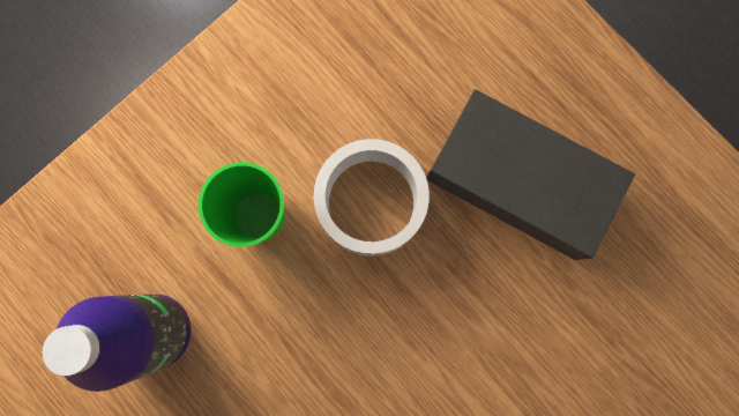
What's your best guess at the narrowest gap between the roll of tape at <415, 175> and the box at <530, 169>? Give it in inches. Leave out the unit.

0.2

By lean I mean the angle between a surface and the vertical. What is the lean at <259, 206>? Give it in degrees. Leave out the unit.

90

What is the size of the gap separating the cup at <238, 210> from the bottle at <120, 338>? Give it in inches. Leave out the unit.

2.8

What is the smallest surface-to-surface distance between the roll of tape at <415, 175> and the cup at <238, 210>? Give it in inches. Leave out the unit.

0.9

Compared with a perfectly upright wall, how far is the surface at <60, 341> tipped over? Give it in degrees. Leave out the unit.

90

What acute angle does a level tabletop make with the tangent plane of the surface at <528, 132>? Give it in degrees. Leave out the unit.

0

